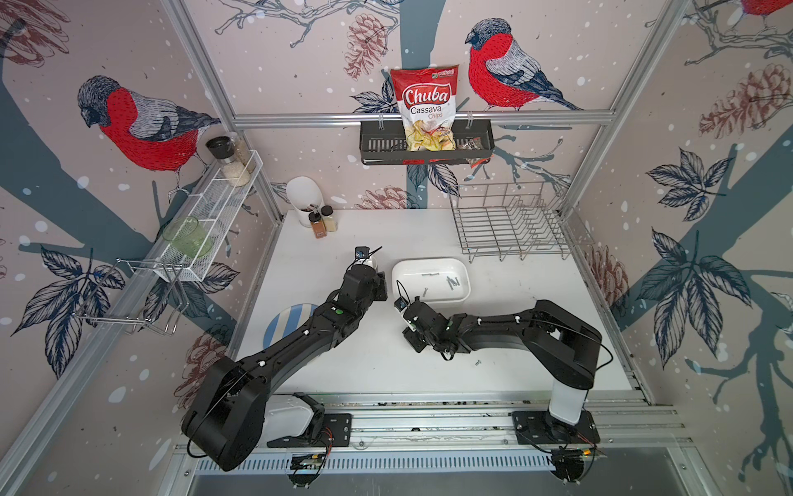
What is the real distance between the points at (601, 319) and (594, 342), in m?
0.59
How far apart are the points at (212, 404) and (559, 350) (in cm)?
52.0
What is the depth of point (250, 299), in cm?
105.2
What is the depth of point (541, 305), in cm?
53.1
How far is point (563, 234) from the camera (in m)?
1.19
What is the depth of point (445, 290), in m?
1.01
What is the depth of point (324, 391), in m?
0.81
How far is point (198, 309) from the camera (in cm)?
82.9
